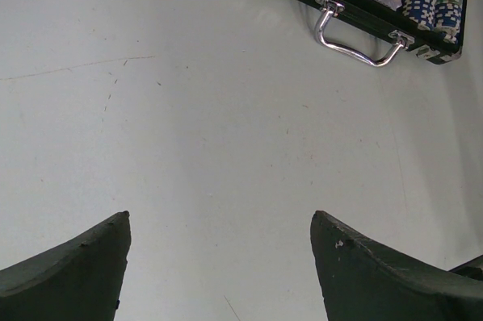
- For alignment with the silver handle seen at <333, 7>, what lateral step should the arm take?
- Right 11.8 cm.
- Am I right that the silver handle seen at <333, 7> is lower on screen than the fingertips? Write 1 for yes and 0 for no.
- 0.
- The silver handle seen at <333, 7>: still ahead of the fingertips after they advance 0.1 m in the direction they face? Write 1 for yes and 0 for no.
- 1
